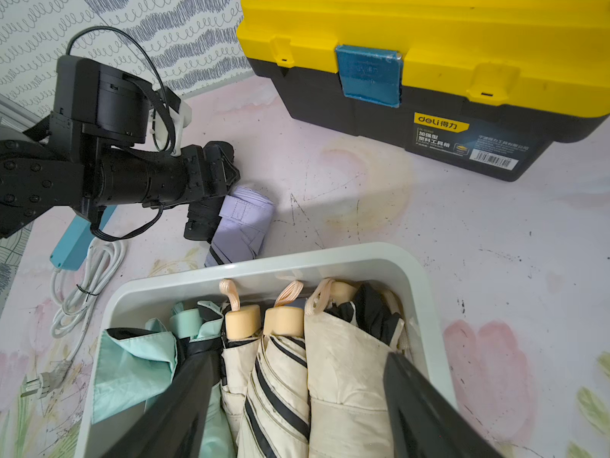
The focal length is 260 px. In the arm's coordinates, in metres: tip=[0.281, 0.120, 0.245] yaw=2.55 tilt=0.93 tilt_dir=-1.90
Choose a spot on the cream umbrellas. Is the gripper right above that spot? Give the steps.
Cream umbrellas: pixel (345, 356)
Where the gripper would land: (343, 360)
Gap right in the picture ≈ 0.002 m
Gap up in the picture ≈ 0.003 m
Picture right, in the arm's axes = (cos(yaw), sin(yaw)) = (cos(2.55), sin(2.55)) = (-0.830, 0.558)
Picture up, in the arm's axes = (-sin(yaw), cos(yaw)) = (-0.558, -0.830)
Move = gap right · picture right + gap up · picture up = 0.002 · (-0.830, 0.558) + 0.003 · (-0.558, -0.830) = (-0.003, -0.001) m
Target = tip + move = (0.281, 0.120) + (-0.003, -0.001) = (0.278, 0.119) m
Distance to move = √((-0.003)² + (-0.001)²) = 0.003 m
Lined up (within 0.02 m)? 0.003 < 0.02, so yes
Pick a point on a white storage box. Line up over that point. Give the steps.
White storage box: pixel (288, 265)
Where the gripper would land: (343, 360)
Gap right in the picture ≈ -0.036 m
Gap up in the picture ≈ 0.064 m
Picture right, in the arm's axes = (cos(yaw), sin(yaw)) = (cos(2.55), sin(2.55)) = (-0.830, 0.558)
Picture up, in the arm's axes = (-sin(yaw), cos(yaw)) = (-0.558, -0.830)
Move = gap right · picture right + gap up · picture up = -0.036 · (-0.830, 0.558) + 0.064 · (-0.558, -0.830) = (-0.006, -0.073) m
Target = tip + move = (0.281, 0.120) + (-0.006, -0.073) = (0.275, 0.047) m
Distance to move = √((-0.006)² + (-0.073)²) = 0.073 m
Lined up to begin with (within 0.02 m)? 0.073 ≥ 0.02, so no
